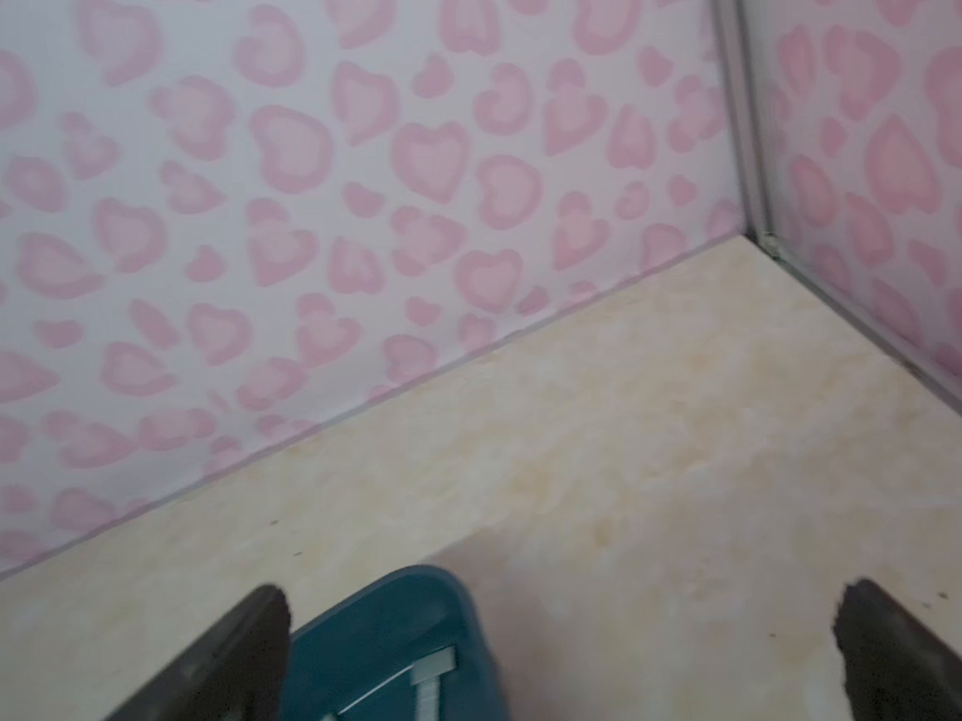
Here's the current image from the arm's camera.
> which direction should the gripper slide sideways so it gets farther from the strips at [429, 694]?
right
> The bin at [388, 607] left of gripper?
Yes
